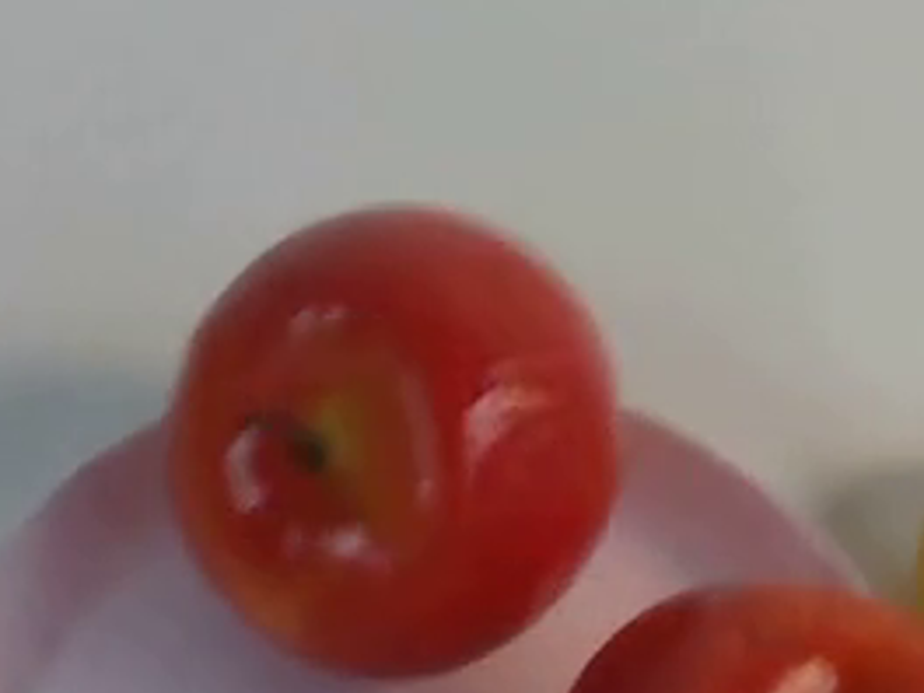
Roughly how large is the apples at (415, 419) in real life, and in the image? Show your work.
Real span ≈ 7.4 cm
Opposite edges: (233, 603), (557, 278)
Span in the image = √((557 − 233)² + (603 − 278)²) = 459 px
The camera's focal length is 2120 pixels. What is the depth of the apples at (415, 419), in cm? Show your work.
Distance from the camera = focal length × real span ÷ span in the image = 2120 × 7.4 ÷ 459 = 34.2 cm
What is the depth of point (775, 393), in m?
0.451
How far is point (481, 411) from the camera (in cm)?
32.6
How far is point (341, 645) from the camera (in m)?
0.332
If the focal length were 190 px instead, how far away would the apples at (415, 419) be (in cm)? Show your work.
Distance from the camera = focal length × real span ÷ span in the image = 190 × 7.4 ÷ 459 = 3.1 cm
